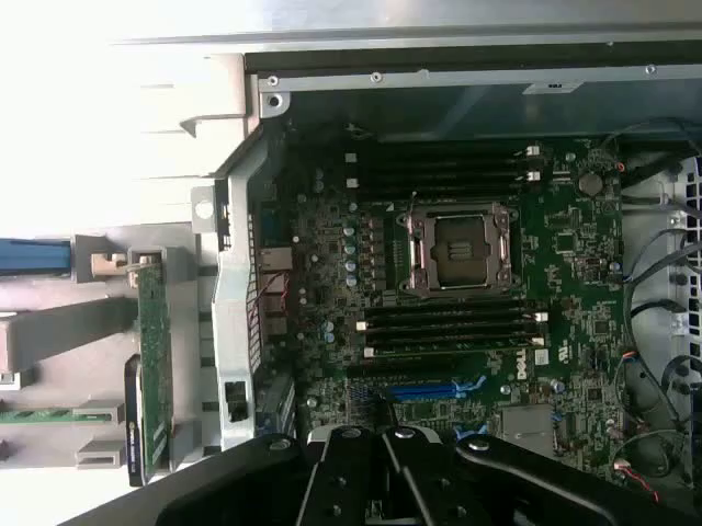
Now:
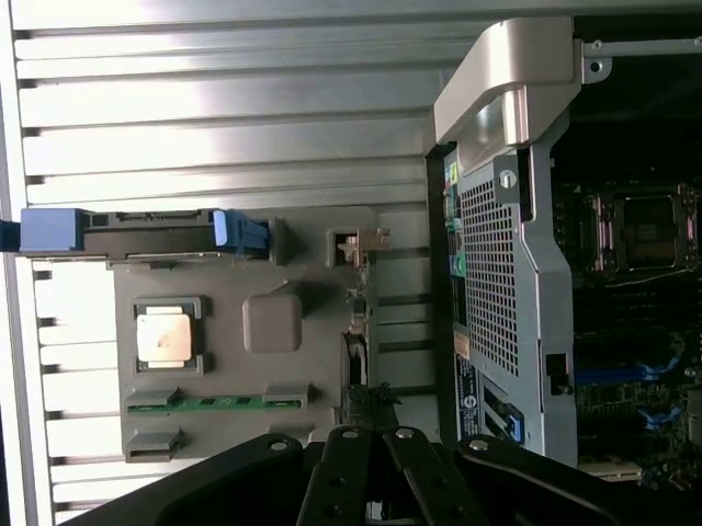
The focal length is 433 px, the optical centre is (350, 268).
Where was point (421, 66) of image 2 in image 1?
hidden
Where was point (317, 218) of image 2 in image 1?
[138, 235]
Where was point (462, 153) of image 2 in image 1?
hidden
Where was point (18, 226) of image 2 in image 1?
out of view
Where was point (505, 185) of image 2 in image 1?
[202, 215]
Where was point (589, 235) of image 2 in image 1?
[403, 252]
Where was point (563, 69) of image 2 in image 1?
[236, 104]
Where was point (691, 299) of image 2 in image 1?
[505, 317]
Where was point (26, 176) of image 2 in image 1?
out of view
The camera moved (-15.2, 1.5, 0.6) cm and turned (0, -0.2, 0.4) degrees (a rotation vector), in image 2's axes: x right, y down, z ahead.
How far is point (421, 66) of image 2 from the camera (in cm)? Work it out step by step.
Match in image 1: hidden, so can't triangulate
Estimated depth ≈ 36.2 cm
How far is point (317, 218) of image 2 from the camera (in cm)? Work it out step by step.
Match in image 1: (138, 235)
Lens distortion: small
Corrected for the turn = (138, 235) rotated by (0, 0.2, -0.4) degrees = (140, 237)
Disparity in x = 140 − 317 = -177 px
Pixels from centre = 140 − 350 = -210 px
Depth = (focal length × move right − pixels from centre × move ahead) ÷ disparity = (433 × (-15.2) − (-210) × 0.6) ÷ (-177) = (-6581.6 − (-126)) ÷ (-177) = -6455.6 ÷ (-177) = 36.5 cm
